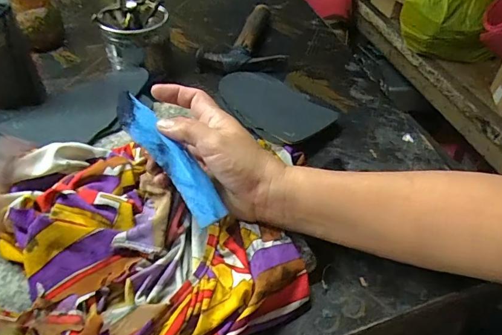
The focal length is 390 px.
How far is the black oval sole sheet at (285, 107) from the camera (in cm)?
48.8
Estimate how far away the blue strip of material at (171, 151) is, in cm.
32.0
